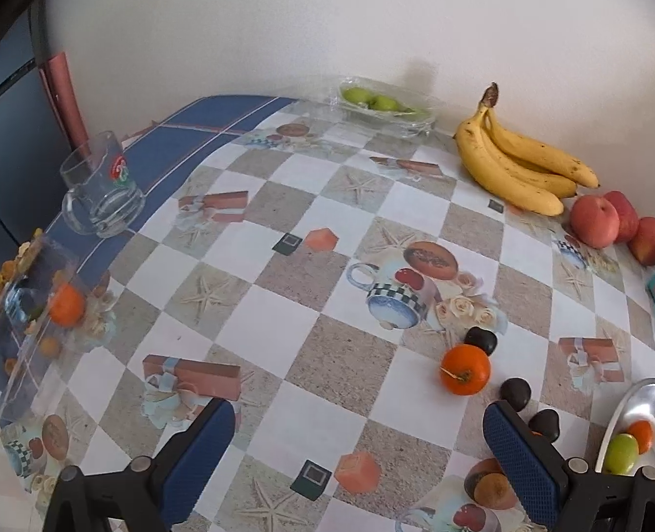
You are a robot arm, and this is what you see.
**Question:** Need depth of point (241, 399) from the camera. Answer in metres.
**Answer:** About 0.198 m.

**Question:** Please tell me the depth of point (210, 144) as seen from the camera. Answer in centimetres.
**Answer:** About 42.0 cm.

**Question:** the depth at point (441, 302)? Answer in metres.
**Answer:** About 0.242 m.

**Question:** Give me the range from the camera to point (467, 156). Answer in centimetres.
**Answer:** About 33.2 cm.

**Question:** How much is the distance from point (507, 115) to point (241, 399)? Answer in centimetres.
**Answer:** About 50.3 cm.

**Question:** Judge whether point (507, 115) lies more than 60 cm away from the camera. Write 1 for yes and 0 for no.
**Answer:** 0

